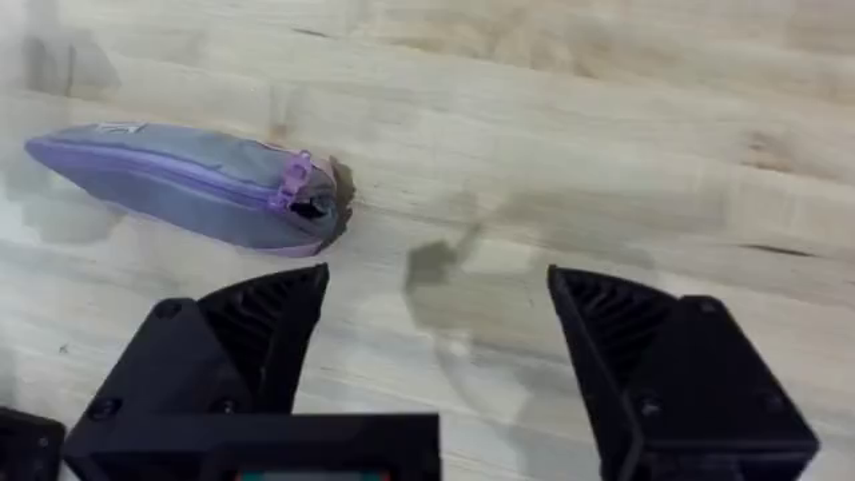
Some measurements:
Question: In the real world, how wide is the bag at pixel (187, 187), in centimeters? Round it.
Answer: 7 centimeters

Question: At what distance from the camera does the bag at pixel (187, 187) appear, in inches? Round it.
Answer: 13 inches

